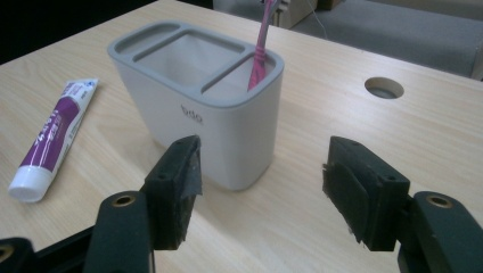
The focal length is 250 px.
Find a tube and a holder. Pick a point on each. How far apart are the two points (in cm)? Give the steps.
Tube: pixel (49, 139), depth ≈ 25.8 cm
Holder: pixel (196, 107), depth ≈ 16.8 cm
Difference across the image ≈ 17.3 cm
Depth difference = 25.8 - 16.8 = 9.0 cm
Distance = sqrt(difference across the image^2 + depth difference^2) = sqrt(17.3^2 + 9.0^2) = 19.5 cm
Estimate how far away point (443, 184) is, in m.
0.237
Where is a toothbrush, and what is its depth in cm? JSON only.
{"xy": [261, 51], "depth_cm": 19.2}
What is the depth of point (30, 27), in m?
0.676
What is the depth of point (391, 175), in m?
0.070
